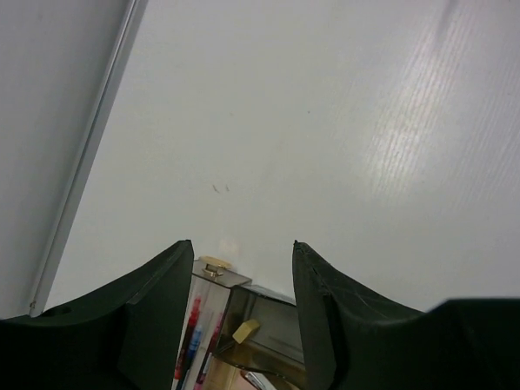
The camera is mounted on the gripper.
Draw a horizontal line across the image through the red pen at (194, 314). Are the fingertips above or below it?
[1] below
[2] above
[2]
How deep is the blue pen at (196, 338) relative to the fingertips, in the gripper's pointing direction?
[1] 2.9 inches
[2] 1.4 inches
[1]
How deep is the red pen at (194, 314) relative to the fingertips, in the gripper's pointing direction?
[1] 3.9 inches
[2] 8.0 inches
[1]
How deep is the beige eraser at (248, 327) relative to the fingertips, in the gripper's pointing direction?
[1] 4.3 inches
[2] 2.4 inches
[2]
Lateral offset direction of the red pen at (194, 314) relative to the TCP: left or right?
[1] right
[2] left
[2]
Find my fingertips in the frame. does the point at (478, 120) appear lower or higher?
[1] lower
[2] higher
[2]
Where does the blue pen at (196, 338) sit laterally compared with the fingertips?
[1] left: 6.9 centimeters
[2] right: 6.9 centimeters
[1]
